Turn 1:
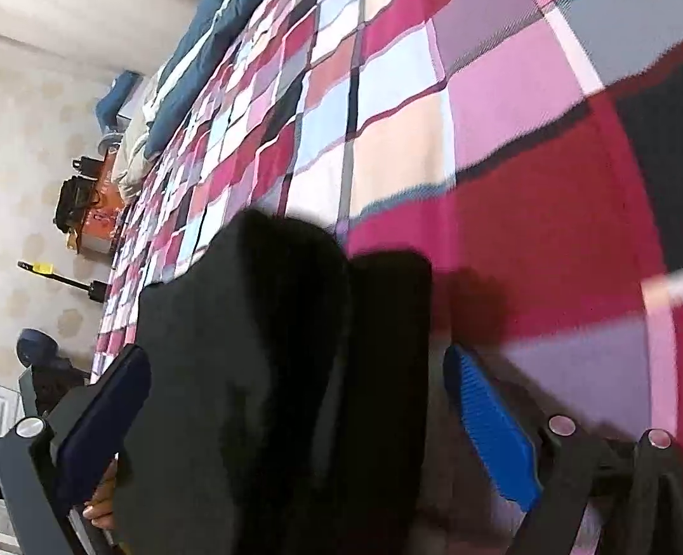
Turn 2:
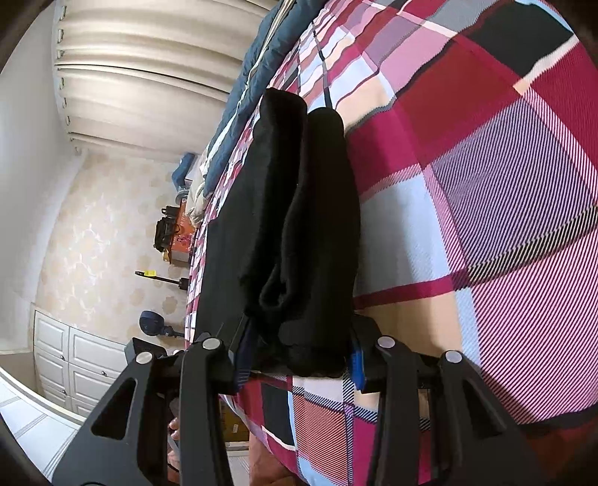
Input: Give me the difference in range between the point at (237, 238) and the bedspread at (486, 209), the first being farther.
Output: Around 12.9 cm, I think.
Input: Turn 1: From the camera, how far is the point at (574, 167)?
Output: It's 10.4 cm away.
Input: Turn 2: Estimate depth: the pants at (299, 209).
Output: I'd estimate 10.0 cm.
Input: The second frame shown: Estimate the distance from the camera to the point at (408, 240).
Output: Looks like 10.1 cm.
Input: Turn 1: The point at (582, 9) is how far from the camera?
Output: Around 10.4 cm.
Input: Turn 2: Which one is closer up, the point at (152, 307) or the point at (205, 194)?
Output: That's the point at (205, 194).
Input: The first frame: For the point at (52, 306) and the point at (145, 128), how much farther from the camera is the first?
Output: 66.1 cm more distance.
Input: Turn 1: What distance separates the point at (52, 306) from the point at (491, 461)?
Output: Around 236.8 cm.
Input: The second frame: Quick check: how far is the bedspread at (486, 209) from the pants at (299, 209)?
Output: roughly 8.0 cm
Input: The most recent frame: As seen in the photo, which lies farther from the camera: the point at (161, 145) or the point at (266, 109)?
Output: The point at (161, 145) is more distant.
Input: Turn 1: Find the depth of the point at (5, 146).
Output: It's about 161.8 cm away.
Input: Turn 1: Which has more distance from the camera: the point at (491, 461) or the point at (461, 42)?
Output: It's the point at (461, 42).
